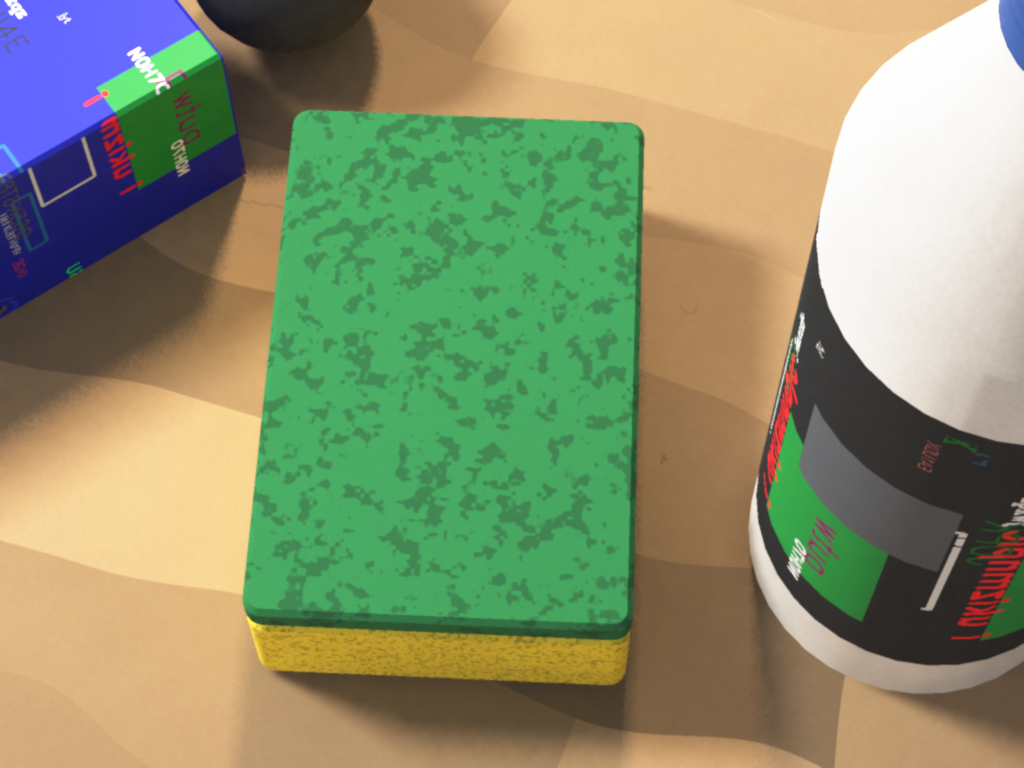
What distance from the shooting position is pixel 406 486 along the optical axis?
0.377m

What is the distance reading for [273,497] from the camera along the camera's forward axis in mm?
377

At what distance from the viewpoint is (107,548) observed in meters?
0.404

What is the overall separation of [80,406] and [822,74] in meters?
0.161

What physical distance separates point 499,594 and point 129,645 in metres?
0.072

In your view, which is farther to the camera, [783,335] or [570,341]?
[783,335]

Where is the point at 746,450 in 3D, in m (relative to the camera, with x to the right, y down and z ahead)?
(0.043, 0.012, 0.413)

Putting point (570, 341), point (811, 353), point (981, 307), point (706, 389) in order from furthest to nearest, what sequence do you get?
point (706, 389) > point (570, 341) > point (811, 353) > point (981, 307)

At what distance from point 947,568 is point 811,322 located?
0.048 meters

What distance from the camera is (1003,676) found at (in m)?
0.393

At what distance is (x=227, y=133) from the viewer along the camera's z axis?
0.424 meters

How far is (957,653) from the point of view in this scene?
373 millimetres

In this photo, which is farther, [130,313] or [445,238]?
[130,313]

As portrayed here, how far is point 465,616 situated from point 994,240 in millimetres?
126

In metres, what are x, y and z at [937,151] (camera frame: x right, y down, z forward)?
(0.053, -0.029, 0.278)

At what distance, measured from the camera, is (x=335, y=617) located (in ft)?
1.206

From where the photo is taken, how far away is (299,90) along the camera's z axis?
449mm

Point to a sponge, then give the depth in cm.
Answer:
(451, 401), 38.5 cm
